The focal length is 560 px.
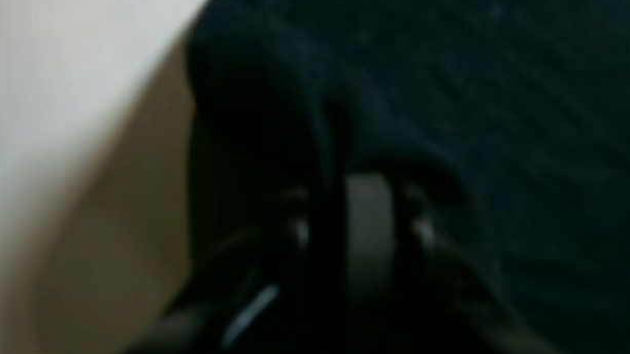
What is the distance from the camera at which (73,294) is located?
182mm

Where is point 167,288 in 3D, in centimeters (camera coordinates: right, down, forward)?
(-5.0, 3.8, 19.0)

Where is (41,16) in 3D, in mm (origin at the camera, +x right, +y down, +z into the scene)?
(-97, -56, 212)

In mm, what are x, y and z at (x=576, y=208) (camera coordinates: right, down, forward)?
(109, 13, 228)

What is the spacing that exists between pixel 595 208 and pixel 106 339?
19.7 cm

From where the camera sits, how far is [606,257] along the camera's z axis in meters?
0.22

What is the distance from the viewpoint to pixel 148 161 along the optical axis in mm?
203

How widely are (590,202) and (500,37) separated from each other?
0.08 metres

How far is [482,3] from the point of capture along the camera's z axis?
254 mm

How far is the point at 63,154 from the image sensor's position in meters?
0.20

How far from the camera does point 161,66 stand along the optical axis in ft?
0.71

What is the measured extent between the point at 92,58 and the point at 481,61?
154mm

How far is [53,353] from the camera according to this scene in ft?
0.57

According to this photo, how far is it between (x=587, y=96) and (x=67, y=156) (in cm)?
21.7

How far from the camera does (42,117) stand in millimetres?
199

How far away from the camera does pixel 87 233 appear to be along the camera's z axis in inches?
7.47
